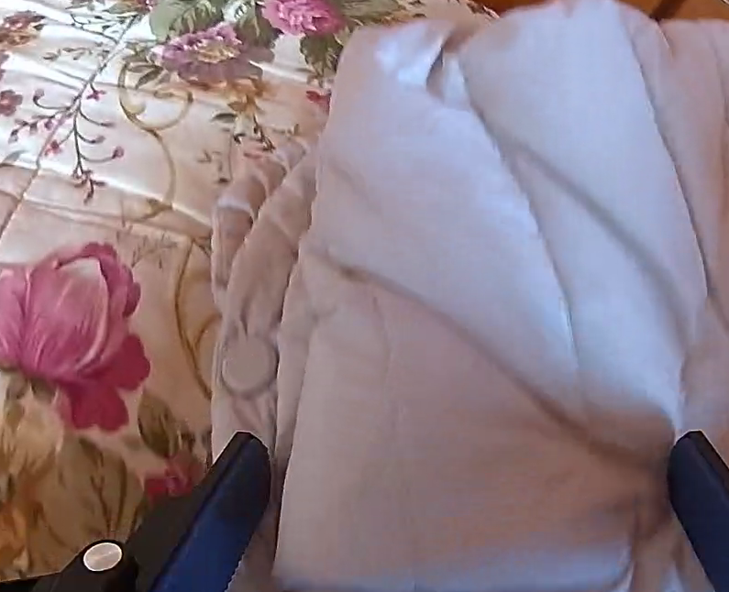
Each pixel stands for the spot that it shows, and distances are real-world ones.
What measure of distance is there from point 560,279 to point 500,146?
0.112 feet

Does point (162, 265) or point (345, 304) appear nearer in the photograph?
point (345, 304)

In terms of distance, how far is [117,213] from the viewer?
7.75 inches

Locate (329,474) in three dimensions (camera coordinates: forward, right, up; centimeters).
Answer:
(10.2, -0.7, -3.3)

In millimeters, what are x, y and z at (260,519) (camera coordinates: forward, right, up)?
(105, -22, -44)

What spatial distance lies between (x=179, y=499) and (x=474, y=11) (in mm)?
403

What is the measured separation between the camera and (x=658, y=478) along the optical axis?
98 millimetres

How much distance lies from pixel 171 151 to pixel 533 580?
0.21m

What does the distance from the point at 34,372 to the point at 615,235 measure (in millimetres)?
164

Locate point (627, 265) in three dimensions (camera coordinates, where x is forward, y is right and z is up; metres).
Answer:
(0.112, 0.056, 0.007)

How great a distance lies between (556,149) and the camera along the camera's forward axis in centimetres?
12.0

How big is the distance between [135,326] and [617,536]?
14.9 centimetres

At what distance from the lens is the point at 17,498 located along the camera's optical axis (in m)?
0.13

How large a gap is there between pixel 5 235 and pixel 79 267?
0.04m

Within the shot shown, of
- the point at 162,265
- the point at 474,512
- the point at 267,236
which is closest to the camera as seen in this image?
the point at 474,512

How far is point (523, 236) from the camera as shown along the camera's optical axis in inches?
4.47

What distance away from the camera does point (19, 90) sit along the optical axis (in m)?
0.22

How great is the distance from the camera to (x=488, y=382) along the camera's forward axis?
0.344 ft

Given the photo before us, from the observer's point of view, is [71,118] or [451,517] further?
[71,118]

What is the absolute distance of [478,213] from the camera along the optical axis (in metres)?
0.12

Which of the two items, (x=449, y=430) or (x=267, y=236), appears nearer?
(x=449, y=430)

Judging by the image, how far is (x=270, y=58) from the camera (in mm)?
285

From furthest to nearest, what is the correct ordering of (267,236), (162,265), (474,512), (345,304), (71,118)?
1. (71,118)
2. (162,265)
3. (267,236)
4. (345,304)
5. (474,512)
